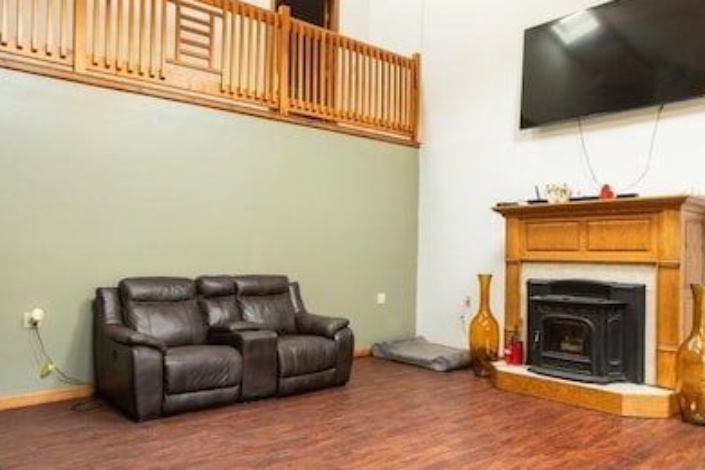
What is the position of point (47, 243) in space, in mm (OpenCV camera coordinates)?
(-2303, 66, 4219)

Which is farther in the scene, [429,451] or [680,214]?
[680,214]

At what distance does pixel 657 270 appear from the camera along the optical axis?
4.10 m

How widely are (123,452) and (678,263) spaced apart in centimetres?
389

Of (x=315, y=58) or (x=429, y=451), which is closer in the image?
(x=429, y=451)

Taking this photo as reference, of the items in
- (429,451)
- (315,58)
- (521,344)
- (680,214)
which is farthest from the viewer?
(315,58)

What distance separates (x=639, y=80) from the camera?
4.62 metres

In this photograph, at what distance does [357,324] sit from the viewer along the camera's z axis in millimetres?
6052

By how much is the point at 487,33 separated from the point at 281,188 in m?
2.78

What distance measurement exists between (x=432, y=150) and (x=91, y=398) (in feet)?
14.2

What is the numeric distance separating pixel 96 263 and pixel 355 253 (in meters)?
2.63

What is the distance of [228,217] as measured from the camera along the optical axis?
519cm

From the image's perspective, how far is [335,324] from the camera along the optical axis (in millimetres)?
4752

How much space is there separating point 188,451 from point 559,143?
4.17 m

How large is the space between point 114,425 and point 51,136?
7.27 feet

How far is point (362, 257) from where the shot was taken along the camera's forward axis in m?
6.10

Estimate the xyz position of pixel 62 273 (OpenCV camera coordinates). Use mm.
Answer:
(-2233, 304, 4285)

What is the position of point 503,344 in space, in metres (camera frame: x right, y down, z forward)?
(1.46, 1.06, 5.30)

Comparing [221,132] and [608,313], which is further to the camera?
[221,132]

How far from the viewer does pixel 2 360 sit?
157 inches

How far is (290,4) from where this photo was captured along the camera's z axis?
23.5 feet

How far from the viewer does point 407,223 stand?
652 centimetres

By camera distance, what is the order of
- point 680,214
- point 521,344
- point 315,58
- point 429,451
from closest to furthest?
point 429,451 → point 680,214 → point 521,344 → point 315,58
